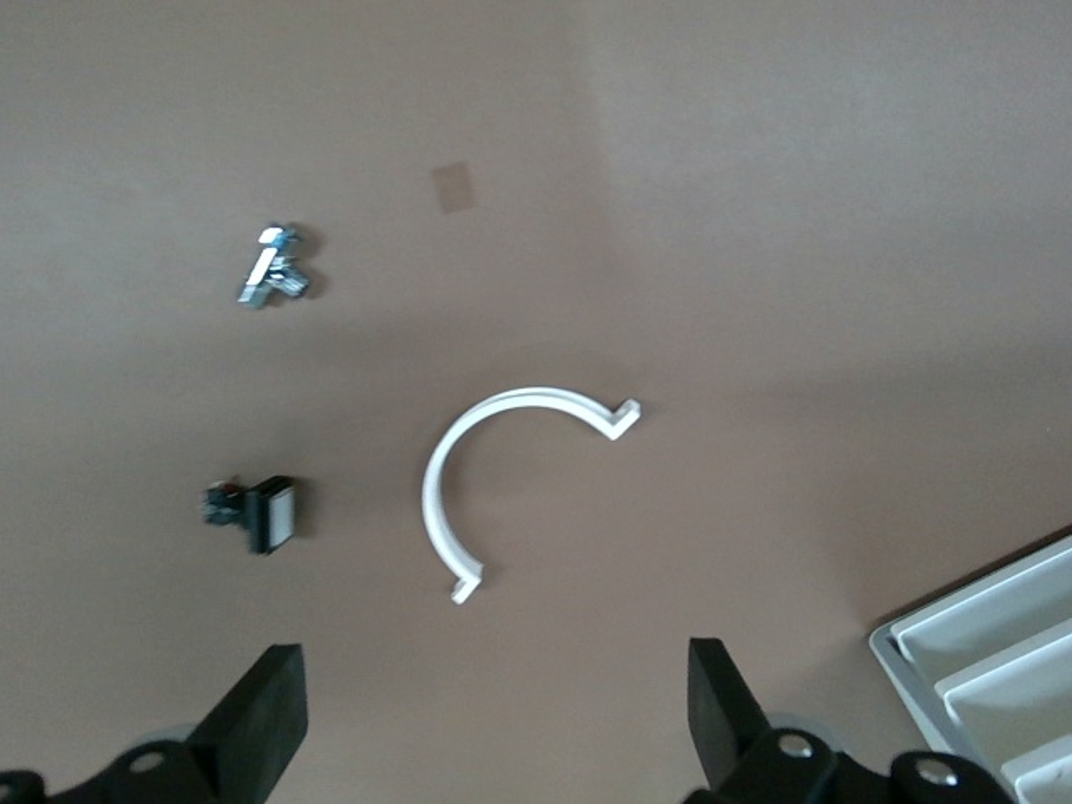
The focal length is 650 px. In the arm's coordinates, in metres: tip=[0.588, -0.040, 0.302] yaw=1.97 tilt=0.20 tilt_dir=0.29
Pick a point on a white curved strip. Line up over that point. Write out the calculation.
White curved strip: pixel (612, 422)
Spot straight below the gripper: (535, 374)
Offset right in the picture ≈ 0.053 m
Offset up in the picture ≈ -0.031 m
Picture right, in the arm's axes = (cos(yaw), sin(yaw)) = (cos(1.97), sin(1.97)) = (-0.389, 0.921)
Picture up, in the arm's axes = (-sin(yaw), cos(yaw)) = (-0.921, -0.389)
Move = offset right · picture right + offset up · picture up = 0.053 · (-0.389, 0.921) + (-0.031) · (-0.921, -0.389) = (0.008, 0.061) m
Target = tip + move = (0.588, -0.040) + (0.008, 0.061) = (0.596, 0.021) m
Length of the move = √(0.008² + 0.061²) = 0.062 m
Already lined up (within 0.02 m)? 0.062 ≥ 0.02, so no
